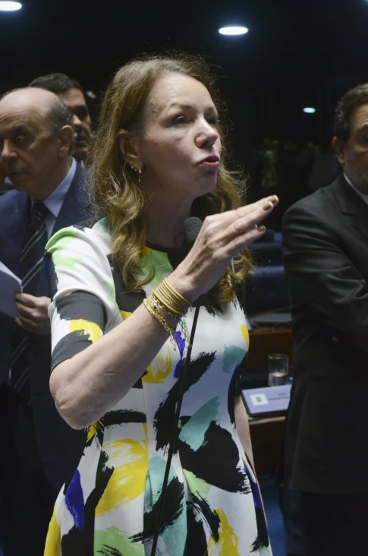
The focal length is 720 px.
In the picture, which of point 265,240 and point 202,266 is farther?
point 265,240

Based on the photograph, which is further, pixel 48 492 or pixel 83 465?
pixel 48 492

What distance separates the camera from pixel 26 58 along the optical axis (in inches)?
142

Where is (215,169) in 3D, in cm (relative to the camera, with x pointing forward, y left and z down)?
(131, -6, -20)

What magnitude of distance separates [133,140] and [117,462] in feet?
1.98

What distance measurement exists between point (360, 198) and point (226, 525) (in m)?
1.32

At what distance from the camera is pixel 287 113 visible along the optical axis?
4.15m

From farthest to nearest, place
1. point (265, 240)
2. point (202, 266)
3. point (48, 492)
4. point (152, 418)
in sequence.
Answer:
1. point (265, 240)
2. point (48, 492)
3. point (152, 418)
4. point (202, 266)

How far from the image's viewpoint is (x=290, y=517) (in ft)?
8.73

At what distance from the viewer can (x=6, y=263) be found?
2.12 metres

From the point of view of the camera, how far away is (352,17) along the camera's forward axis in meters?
3.66

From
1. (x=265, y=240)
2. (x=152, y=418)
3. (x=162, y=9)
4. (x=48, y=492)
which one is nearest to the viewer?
(x=152, y=418)

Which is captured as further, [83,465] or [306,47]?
[306,47]

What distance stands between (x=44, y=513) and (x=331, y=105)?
111 inches

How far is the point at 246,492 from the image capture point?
1334mm

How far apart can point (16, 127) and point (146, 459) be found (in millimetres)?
1287

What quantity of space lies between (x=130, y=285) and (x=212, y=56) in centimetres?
268

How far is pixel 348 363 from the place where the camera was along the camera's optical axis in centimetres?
216

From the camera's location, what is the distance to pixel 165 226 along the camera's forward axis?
1400 mm

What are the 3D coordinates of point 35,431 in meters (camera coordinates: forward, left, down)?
(2.06, 0.42, 0.43)

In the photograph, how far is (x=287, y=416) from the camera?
2440mm

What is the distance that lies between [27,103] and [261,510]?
1.43 m

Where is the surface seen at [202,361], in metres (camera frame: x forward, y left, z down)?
(1.30, -0.03, 0.15)
